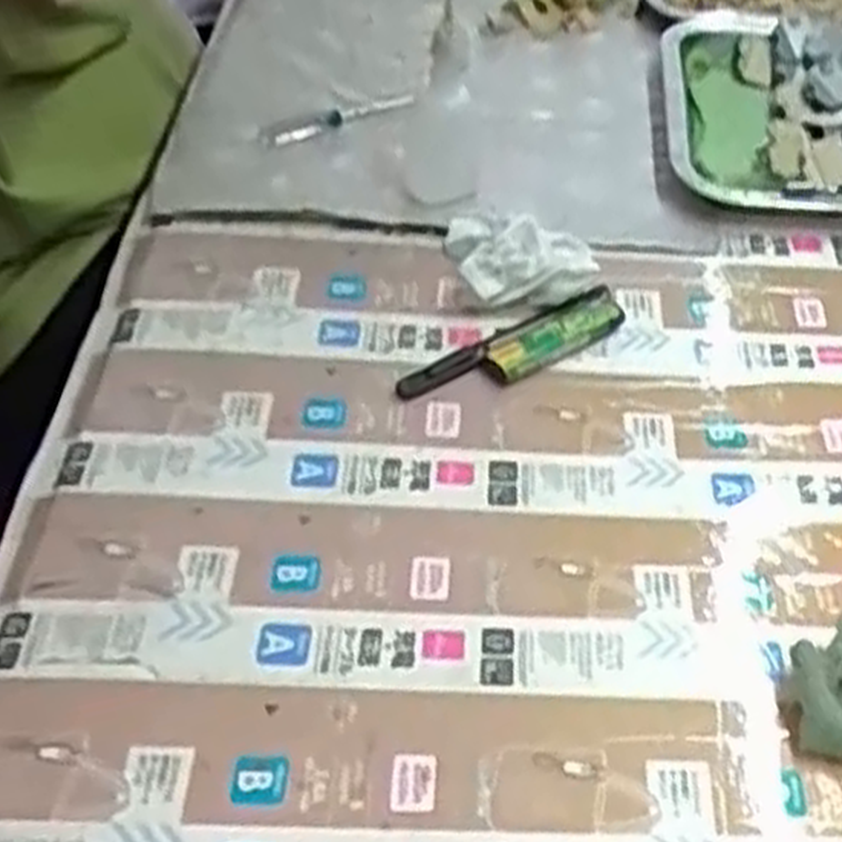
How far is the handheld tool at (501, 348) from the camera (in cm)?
59.8
